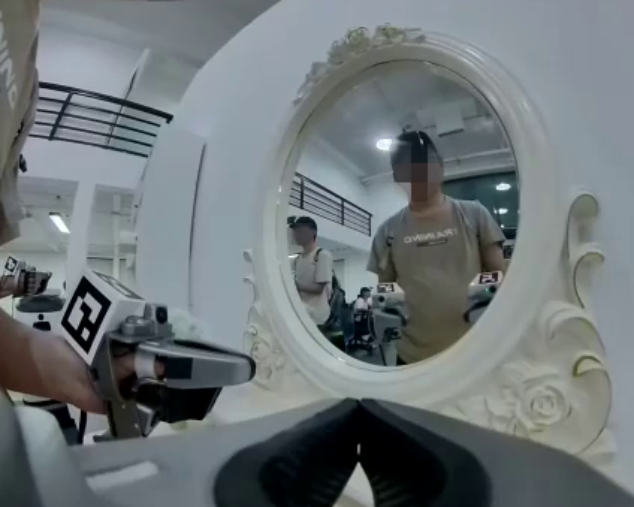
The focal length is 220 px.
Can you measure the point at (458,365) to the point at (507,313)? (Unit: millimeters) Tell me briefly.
The point at (507,313) lies at a distance from the point at (458,365) of about 84 mm.
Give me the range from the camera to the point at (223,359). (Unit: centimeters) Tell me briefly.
Seen from the camera, the point at (223,359) lies at a depth of 18.9 cm.
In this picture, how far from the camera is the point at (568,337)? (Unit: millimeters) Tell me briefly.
Relative to the camera, the point at (568,337) sits at a depth of 138 mm.
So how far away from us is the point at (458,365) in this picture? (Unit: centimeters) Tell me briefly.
Looking through the camera, the point at (458,365) is about 20.9 cm away.
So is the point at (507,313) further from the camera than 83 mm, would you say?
yes
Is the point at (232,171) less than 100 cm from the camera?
yes
